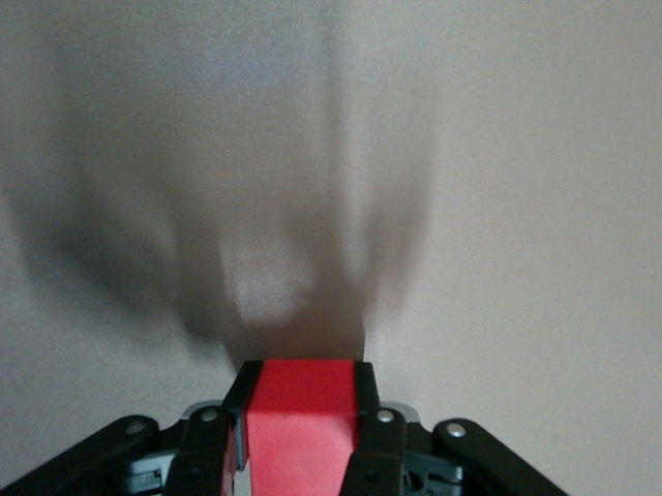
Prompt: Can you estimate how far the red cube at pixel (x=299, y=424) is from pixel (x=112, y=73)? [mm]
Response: 118 mm

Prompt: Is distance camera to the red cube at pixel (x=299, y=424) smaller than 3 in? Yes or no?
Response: no

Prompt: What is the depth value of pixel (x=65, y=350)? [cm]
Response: 14.3 cm

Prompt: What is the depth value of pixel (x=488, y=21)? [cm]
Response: 12.3 cm

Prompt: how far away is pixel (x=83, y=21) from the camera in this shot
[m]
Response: 0.109 m

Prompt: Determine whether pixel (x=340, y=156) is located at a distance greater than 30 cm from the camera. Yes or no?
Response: no

